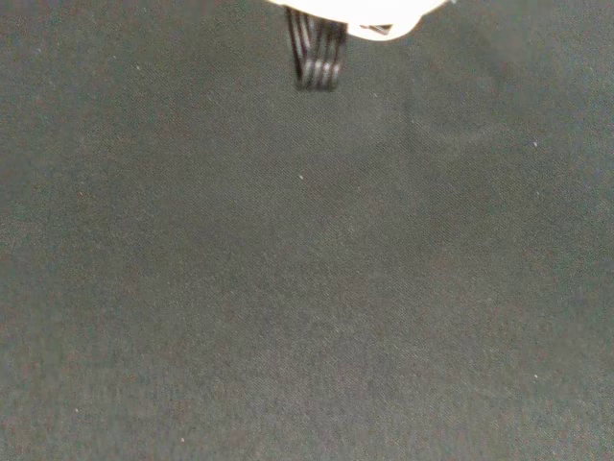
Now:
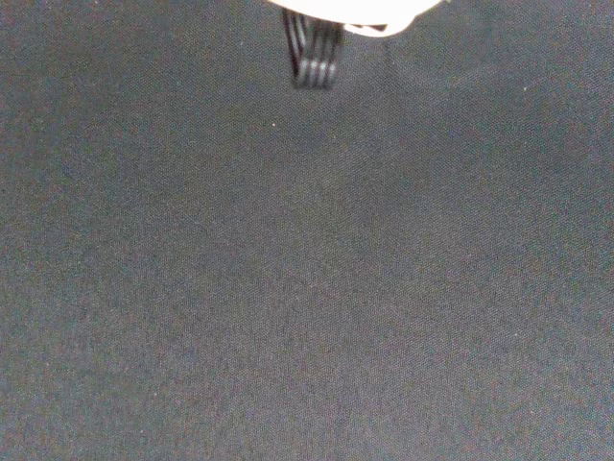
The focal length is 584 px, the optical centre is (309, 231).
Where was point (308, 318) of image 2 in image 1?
[334, 362]
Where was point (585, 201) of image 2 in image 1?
[596, 248]
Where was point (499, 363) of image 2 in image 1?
[520, 406]
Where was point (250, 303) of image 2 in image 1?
[278, 347]
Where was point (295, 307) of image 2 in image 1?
[321, 351]
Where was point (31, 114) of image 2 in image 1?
[72, 167]
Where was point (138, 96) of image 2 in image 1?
[174, 151]
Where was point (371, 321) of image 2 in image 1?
[396, 364]
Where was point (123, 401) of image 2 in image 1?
[151, 447]
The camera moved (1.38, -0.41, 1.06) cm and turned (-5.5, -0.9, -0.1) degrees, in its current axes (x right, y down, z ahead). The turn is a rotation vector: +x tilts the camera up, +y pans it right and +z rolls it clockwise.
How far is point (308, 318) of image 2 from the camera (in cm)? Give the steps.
Match in image 1: (334, 362)
Lens distortion: small
Corrected for the turn = (334, 362) rotated by (5.5, 0.9, 0.1) degrees = (343, 304)
Disparity in x = 343 − 308 = 35 px
Pixels from centre = 343 − 309 = 34 px
Depth = (focal length × move right − pixels from centre × move ahead) ÷ disparity = (584 × 1.38 − 34 × 1.06) ÷ 35 = (805.92 − 36.04) ÷ 35 = 769.88 ÷ 35 = 22.0 cm
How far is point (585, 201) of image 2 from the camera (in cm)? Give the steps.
Match in image 1: (596, 248)
Lens distortion: small
Corrected for the turn = (596, 248) rotated by (5.5, 0.9, 0.1) degrees = (608, 192)
Disparity in x = 608 − 585 = 23 px
Pixels from centre = 608 − 309 = 299 px
Depth = (focal length × move right − pixels from centre × move ahead) ÷ disparity = (584 × 1.38 − 299 × 1.06) ÷ 23 = (805.92 − 316.94) ÷ 23 = 488.98 ÷ 23 = 21.3 cm
